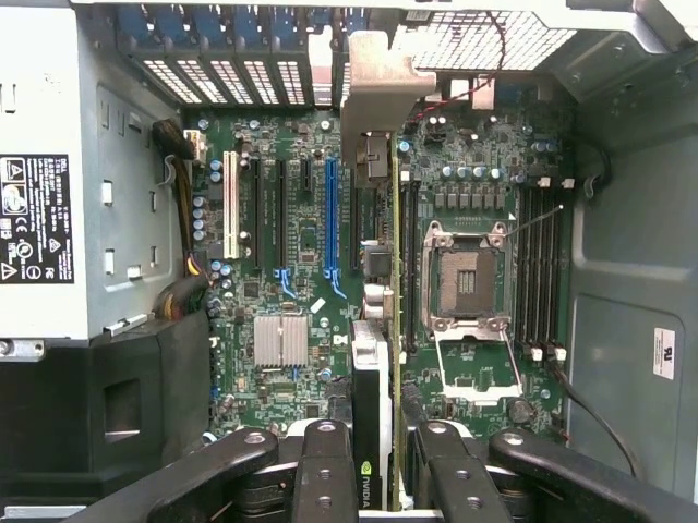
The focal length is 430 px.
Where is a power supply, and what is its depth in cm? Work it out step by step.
Location: (55, 219)
Opposite edges: (90, 41), (90, 338)
Apparent span = 338 - 41 = 297 px
Real span: about 15.3 cm
Depth = focal length * real span / apparent span = 430 * 15.3 / 297 = 22.2 cm
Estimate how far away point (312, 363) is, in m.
0.367
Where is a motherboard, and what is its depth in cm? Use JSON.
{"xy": [295, 250], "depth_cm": 36.1}
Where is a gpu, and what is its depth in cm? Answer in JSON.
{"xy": [369, 414], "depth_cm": 12.5}
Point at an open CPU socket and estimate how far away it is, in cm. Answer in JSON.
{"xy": [467, 283], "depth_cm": 36.6}
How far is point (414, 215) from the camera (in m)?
0.360
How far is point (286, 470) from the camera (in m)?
0.096
